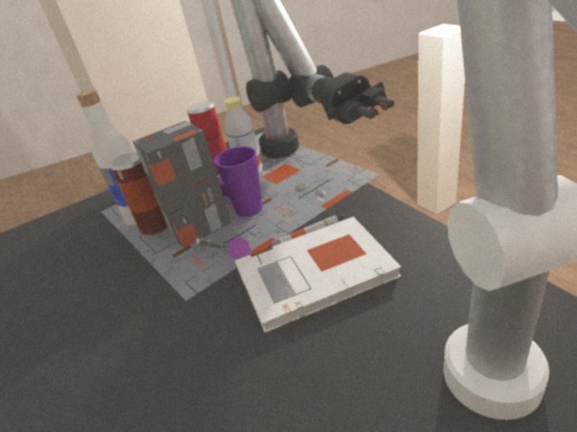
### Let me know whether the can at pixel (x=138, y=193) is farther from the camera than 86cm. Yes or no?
No.

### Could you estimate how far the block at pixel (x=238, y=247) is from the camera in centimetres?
Somewhere near 61.1cm.

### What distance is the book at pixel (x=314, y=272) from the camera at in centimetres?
55.4cm.

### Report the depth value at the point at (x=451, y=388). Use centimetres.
Around 40.5cm.

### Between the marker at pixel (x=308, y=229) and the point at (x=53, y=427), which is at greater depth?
The marker at pixel (x=308, y=229) is deeper.

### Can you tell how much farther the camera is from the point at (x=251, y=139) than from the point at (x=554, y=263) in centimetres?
49.9cm farther.

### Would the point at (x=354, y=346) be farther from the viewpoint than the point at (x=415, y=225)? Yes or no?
No.

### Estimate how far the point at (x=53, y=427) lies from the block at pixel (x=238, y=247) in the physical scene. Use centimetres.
About 29.8cm.

